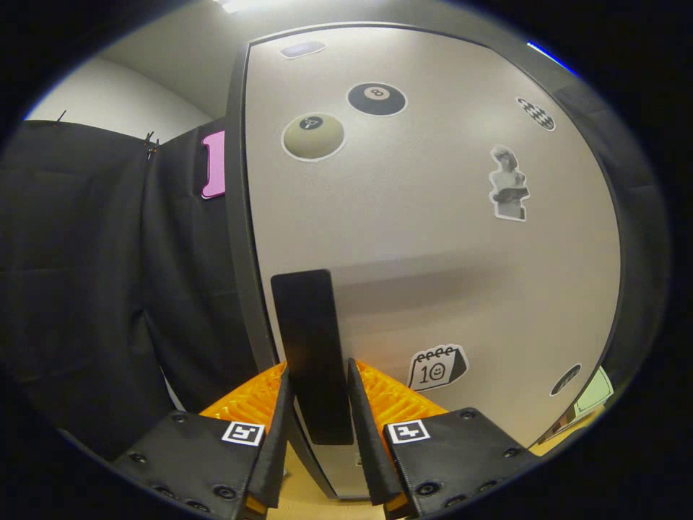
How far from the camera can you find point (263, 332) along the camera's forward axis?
14.1cm

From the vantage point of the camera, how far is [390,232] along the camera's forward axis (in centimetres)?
14.3

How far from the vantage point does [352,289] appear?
14.5 cm

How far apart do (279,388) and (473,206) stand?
172mm

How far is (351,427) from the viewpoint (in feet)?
0.360

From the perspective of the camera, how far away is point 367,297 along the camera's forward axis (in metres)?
0.145

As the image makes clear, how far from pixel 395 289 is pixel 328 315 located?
0.054m

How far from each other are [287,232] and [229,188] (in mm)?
60

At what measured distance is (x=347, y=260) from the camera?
0.145 m

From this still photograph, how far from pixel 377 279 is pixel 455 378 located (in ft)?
0.364

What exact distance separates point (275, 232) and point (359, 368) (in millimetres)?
111

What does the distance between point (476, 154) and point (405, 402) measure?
0.183m

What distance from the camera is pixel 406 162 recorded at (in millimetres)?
141

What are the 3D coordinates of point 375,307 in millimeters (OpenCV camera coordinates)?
(19, 34, 145)

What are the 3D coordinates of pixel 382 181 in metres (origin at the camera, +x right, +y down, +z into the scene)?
(0.025, -0.058, 0.143)

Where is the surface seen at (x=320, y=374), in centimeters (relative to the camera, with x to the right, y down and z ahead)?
(-1.3, 7.0, 11.0)

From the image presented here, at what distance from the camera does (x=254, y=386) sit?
9.4cm

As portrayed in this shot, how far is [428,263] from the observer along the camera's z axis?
14.2 centimetres
